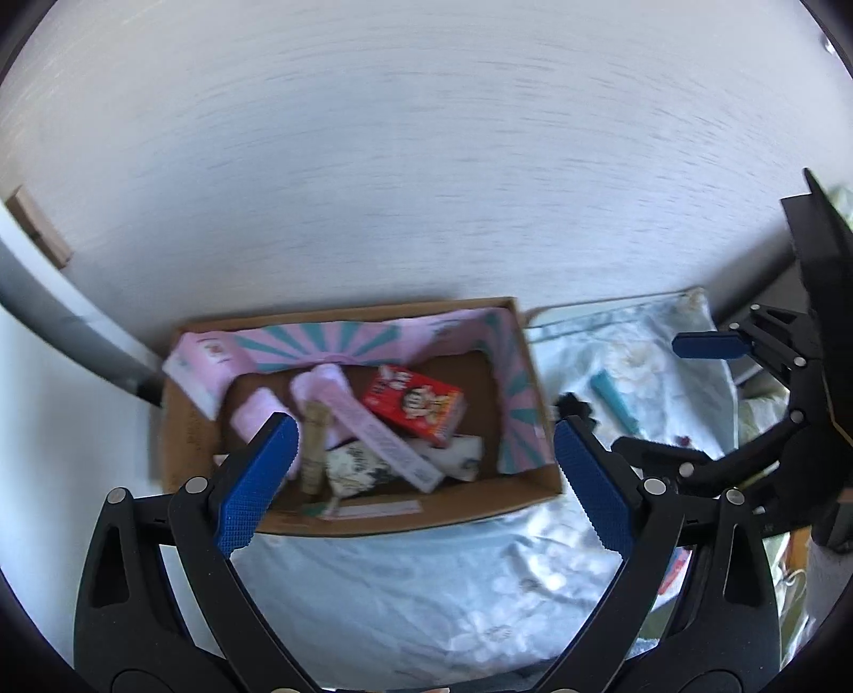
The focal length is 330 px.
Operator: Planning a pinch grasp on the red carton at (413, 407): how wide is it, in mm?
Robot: The red carton at (413, 407): about 55 mm.
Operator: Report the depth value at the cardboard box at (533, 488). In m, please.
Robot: About 0.257 m.
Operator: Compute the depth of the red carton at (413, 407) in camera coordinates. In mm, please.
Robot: Its depth is about 303 mm.
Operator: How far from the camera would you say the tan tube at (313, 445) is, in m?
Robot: The tan tube at (313, 445) sits about 0.303 m away.
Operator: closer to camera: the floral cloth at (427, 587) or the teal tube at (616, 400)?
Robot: The floral cloth is the nearer one.
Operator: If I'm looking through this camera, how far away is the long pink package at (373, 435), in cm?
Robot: Depth: 30.1 cm.
